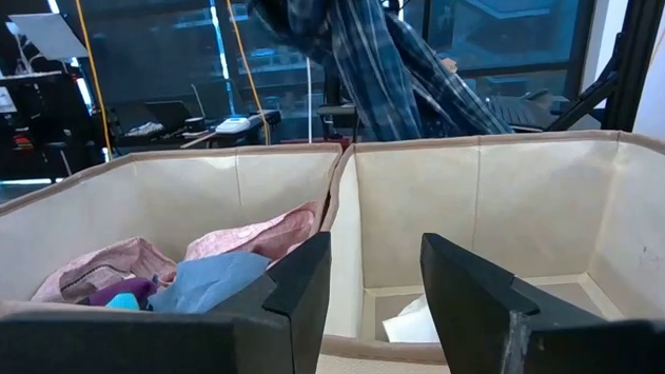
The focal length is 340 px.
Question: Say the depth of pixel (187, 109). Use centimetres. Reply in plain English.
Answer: In camera coordinates, pixel (187, 109) has a depth of 217 centimeters.

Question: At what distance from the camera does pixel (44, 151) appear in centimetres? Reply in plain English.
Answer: The estimated depth of pixel (44, 151) from the camera is 213 centimeters.

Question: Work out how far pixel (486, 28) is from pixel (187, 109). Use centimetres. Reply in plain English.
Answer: The segment joining pixel (486, 28) and pixel (187, 109) has a length of 236 centimeters.

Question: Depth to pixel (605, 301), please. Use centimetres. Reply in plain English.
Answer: In camera coordinates, pixel (605, 301) has a depth of 38 centimeters.

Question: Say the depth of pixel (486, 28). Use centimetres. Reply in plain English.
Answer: From where the picture was taken, pixel (486, 28) is about 273 centimeters away.

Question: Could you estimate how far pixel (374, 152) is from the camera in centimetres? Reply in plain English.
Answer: Pixel (374, 152) has a depth from the camera of 40 centimeters.

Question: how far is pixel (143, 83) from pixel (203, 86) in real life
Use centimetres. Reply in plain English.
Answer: Taking depth into account, pixel (203, 86) and pixel (143, 83) are 58 centimeters apart.

